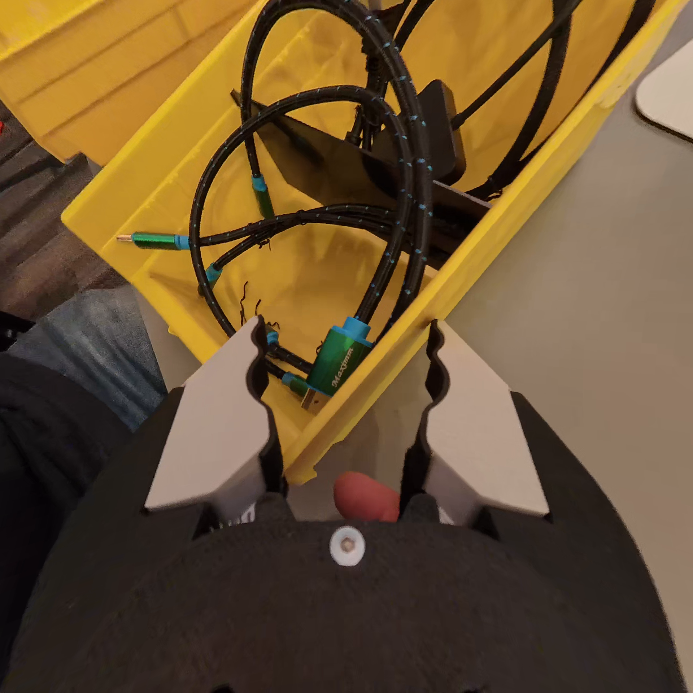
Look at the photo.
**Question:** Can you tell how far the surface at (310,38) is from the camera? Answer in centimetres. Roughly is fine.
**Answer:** 20 centimetres

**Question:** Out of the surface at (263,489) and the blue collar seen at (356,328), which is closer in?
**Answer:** the surface at (263,489)

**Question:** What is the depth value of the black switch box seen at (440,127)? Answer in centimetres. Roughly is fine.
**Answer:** 16 centimetres

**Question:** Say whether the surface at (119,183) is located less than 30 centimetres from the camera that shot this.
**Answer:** yep

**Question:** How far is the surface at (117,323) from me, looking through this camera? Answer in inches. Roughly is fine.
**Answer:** 12 inches

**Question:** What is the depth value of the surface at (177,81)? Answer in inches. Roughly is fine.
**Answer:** 10 inches

